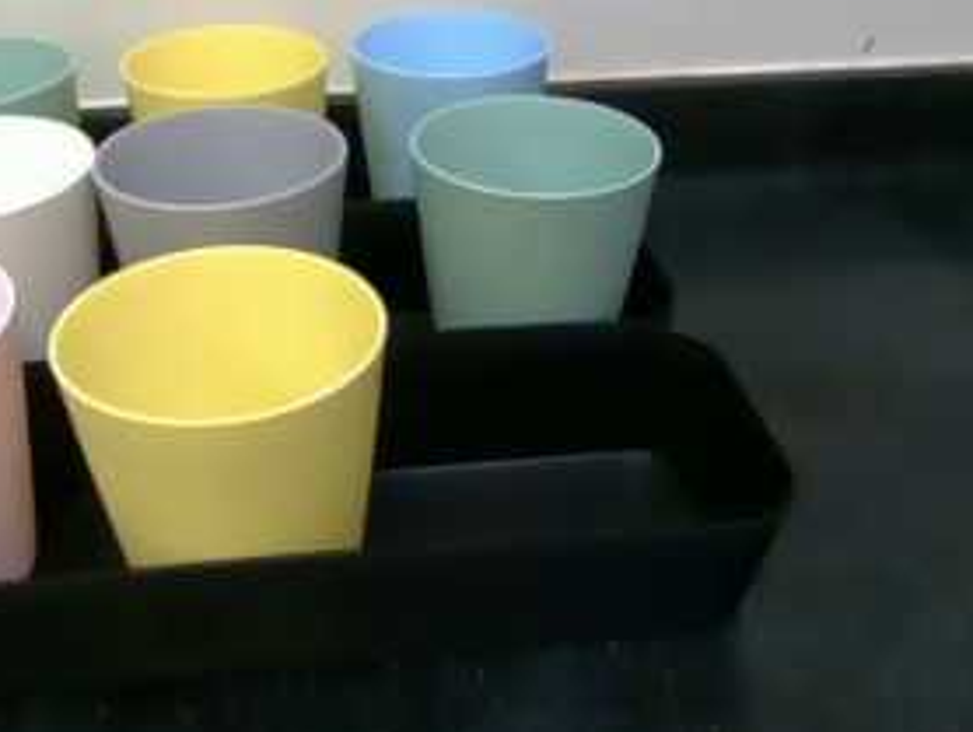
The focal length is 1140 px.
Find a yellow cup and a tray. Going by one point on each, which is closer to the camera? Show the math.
Yellow cup: pixel (211, 351), depth ≈ 30.0 cm
Tray: pixel (579, 481), depth ≈ 34.3 cm
Compare the depths: 30.0 < 34.3
Answer: yellow cup
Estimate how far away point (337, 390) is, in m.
0.242
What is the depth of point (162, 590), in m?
0.258
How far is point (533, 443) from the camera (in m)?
0.344
